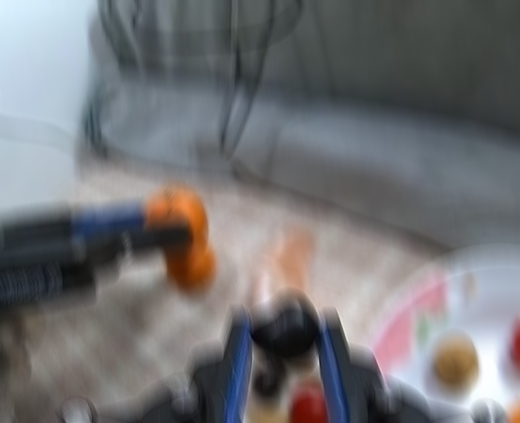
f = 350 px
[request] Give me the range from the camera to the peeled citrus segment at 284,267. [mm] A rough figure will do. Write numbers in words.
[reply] Two hundred twenty millimetres.
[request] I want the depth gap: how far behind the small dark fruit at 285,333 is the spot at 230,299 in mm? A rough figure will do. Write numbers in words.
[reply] One hundred twenty millimetres.
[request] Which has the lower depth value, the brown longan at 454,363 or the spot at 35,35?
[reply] The brown longan at 454,363.
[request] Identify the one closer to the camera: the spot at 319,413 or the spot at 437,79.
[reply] The spot at 319,413.
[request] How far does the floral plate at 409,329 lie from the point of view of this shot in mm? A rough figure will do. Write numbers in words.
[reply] One hundred sixty-three millimetres.
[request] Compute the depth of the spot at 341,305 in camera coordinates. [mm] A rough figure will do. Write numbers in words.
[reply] Two hundred twelve millimetres.
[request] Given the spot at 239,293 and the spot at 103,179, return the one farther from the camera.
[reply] The spot at 103,179.
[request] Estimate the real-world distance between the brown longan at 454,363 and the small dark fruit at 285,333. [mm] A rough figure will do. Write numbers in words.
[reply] Ninety-eight millimetres.
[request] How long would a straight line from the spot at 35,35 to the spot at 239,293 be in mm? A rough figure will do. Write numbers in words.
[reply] Three hundred seventy-four millimetres.
